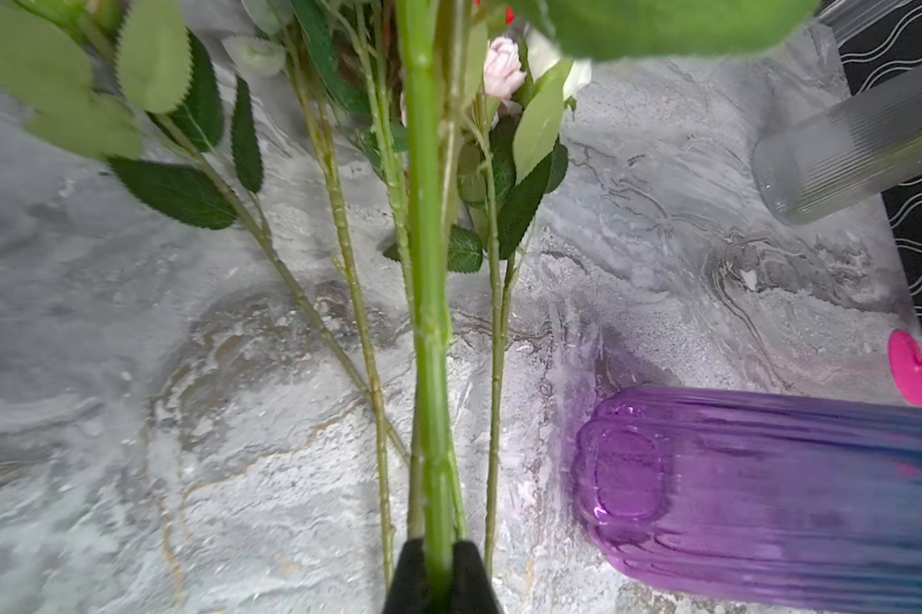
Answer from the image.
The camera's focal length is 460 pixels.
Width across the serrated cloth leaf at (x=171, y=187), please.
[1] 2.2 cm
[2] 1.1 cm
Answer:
[1]
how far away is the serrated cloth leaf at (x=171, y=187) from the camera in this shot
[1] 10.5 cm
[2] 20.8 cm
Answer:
[2]
